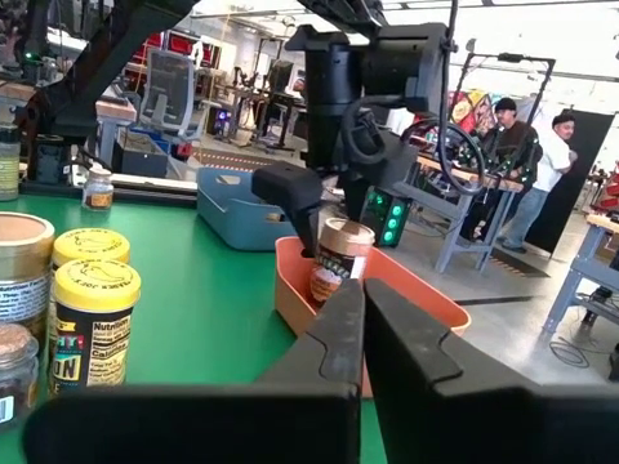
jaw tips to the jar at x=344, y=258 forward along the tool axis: 32.6cm
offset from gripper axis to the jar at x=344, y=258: 2.2cm to the right / 13.4cm down
